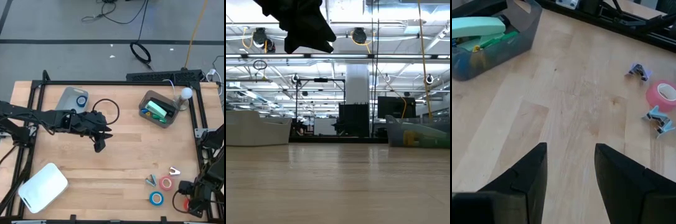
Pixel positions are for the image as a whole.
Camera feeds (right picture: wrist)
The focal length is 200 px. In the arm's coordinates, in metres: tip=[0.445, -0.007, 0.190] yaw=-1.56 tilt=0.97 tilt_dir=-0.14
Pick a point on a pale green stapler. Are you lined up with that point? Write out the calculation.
Pale green stapler: pixel (472, 26)
Spot straight below the gripper: (529, 209)
Offset right in the picture: about -0.122 m
Offset up in the picture: about 0.271 m
Picture right, in the arm's axes = (cos(yaw), sin(yaw)) = (cos(-1.56), sin(-1.56)) = (0.011, -1.000)
Picture up, in the arm's axes = (-sin(yaw), cos(yaw)) = (1.000, 0.011)
Move = offset right * picture right + offset up * picture up = -0.122 * (0.011, -1.000) + 0.271 * (1.000, 0.011) = (0.270, 0.125) m
Goal = tip + move = (0.445, -0.007) + (0.270, 0.125) = (0.715, 0.118) m
Length of the move = sqrt(0.270^2 + 0.125^2) = 0.298 m
Lined up (within 0.02 m)? 0.298 >= 0.02, so no
